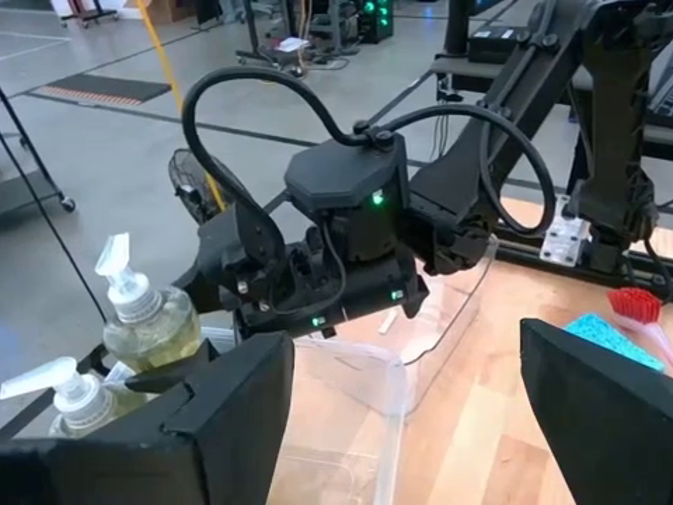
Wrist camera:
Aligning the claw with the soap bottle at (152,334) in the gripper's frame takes 151 millimeters left and 98 millimeters down.
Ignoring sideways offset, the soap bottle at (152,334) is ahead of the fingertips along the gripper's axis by 173 millimeters.
